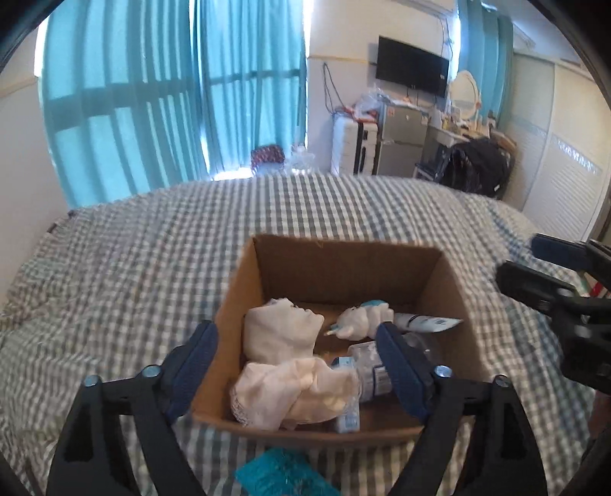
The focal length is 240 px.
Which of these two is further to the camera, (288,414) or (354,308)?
(354,308)

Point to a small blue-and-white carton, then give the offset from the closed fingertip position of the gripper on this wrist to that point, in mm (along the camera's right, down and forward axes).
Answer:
(348, 414), offset (43, 94, 33)

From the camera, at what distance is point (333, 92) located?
1594mm

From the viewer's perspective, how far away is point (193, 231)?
0.389 meters

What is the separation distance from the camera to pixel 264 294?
0.945 feet

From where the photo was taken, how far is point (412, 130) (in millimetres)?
1466

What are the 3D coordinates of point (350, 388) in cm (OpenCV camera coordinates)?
(4.1, 9.7, 15.6)

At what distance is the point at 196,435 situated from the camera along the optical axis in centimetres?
18.3

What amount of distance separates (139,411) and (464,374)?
0.225 metres

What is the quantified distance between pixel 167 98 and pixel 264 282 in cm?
149.3

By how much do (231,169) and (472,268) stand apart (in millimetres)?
2208

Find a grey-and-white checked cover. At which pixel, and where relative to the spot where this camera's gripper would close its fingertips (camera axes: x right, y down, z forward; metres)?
(115, 260), offset (-0.336, -0.037, 0.211)

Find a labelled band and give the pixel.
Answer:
(369,372)

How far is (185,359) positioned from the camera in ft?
0.249

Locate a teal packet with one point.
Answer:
(283,475)

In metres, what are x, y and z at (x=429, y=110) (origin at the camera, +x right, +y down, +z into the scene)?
(1.232, -1.404, 1.588)

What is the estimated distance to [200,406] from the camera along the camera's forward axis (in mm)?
124

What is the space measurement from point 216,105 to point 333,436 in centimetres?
224.2

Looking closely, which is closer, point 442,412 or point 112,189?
point 442,412

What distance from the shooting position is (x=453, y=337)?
0.595 ft

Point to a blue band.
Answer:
(377, 303)

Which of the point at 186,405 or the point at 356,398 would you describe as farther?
the point at 356,398

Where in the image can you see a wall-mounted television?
(412,71)
